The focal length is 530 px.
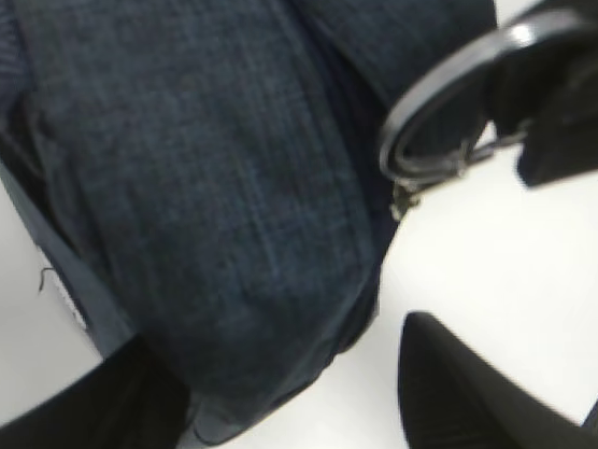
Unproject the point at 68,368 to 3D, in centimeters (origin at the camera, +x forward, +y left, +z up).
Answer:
(26.7, 11.4, -7.1)

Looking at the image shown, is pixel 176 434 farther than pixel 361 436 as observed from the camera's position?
No

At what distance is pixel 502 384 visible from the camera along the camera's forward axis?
9.0 centimetres

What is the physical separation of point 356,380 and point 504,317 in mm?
97

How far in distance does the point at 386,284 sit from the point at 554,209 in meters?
0.126

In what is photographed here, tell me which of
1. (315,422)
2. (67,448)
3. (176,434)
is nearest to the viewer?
(67,448)

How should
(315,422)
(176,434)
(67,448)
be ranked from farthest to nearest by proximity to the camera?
(315,422)
(176,434)
(67,448)

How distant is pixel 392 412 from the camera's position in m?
0.288

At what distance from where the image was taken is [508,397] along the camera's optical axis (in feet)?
0.279

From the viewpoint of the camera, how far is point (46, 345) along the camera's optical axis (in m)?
0.268

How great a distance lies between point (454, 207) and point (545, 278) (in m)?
0.068

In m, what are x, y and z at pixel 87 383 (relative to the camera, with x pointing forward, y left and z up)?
(0.083, 0.033, -0.024)

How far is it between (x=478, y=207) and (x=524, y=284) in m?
0.053

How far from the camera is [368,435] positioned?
282 millimetres

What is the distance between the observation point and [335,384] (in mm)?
287

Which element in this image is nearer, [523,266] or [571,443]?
[571,443]

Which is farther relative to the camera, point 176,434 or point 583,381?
point 583,381

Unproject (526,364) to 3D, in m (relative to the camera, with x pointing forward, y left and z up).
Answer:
(0.308, -0.128, -0.078)

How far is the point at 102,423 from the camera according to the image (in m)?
0.072

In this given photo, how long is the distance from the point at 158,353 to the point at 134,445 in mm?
17

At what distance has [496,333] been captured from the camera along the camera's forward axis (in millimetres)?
312

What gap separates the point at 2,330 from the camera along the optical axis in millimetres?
267

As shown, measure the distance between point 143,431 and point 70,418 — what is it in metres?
0.015
